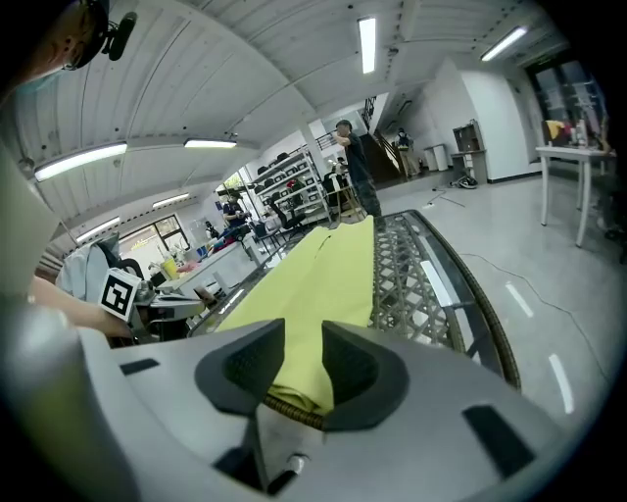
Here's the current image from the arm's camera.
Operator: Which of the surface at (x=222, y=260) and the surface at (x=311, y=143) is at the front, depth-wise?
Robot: the surface at (x=222, y=260)
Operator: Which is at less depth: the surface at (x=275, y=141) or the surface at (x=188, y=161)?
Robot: the surface at (x=188, y=161)
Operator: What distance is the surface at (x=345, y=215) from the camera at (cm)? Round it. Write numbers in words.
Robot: two hundred forty-nine centimetres
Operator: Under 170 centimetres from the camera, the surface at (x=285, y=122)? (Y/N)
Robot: N
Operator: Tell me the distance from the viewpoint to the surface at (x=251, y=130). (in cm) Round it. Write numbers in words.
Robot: two hundred seventy-eight centimetres
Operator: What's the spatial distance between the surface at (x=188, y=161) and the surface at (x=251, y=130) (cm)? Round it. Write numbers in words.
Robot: one hundred sixty-one centimetres
